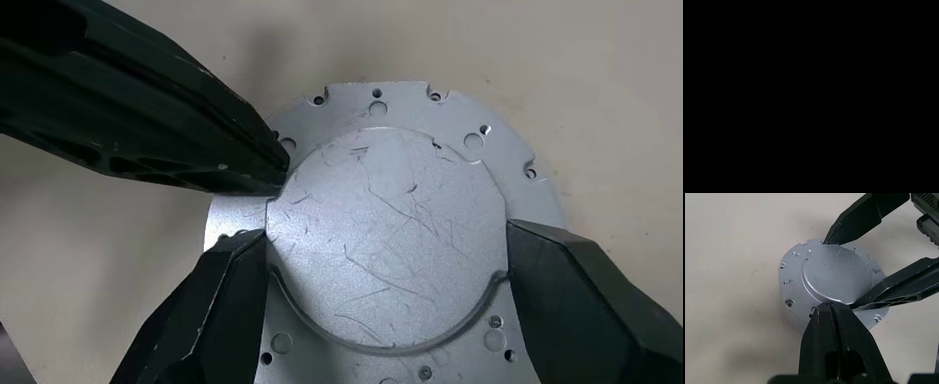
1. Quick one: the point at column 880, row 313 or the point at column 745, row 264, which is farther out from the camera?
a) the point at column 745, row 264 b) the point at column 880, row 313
a
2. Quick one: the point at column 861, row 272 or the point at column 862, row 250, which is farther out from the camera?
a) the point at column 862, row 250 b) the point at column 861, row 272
a
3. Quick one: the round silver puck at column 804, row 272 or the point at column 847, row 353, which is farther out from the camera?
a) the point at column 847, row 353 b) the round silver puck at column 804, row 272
b
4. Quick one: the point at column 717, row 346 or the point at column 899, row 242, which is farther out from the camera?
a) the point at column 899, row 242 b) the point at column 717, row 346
a
